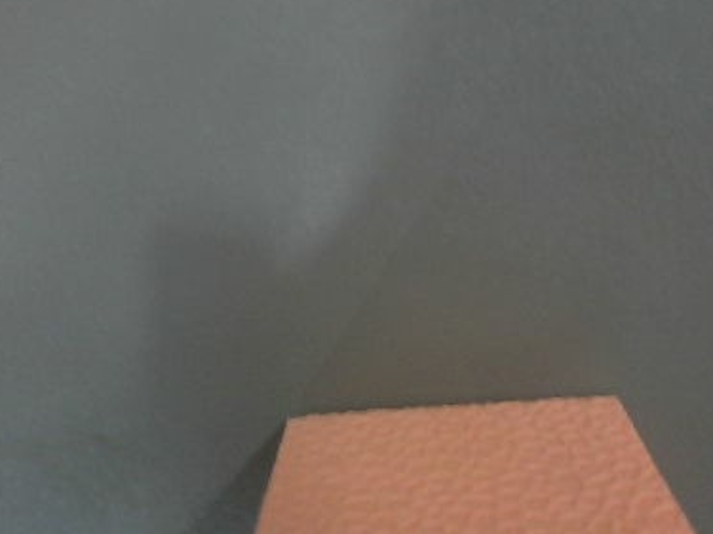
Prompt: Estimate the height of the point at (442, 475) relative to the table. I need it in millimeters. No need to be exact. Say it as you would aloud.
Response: Twenty-four millimetres

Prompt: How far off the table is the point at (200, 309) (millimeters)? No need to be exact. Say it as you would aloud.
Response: Zero millimetres

